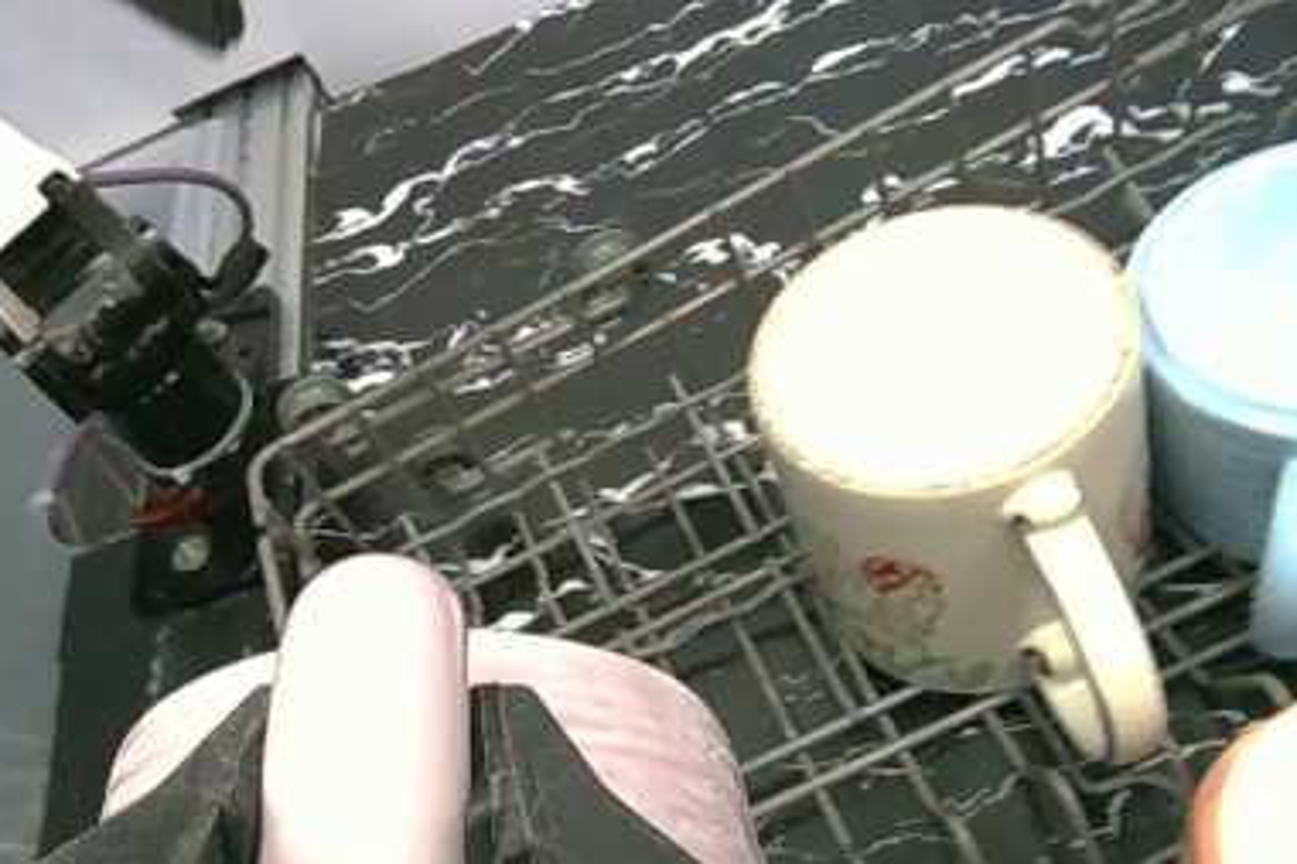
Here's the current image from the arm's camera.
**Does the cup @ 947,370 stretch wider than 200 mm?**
No

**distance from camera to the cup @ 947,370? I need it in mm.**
About 351 mm

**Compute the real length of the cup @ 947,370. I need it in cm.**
About 14.3 cm

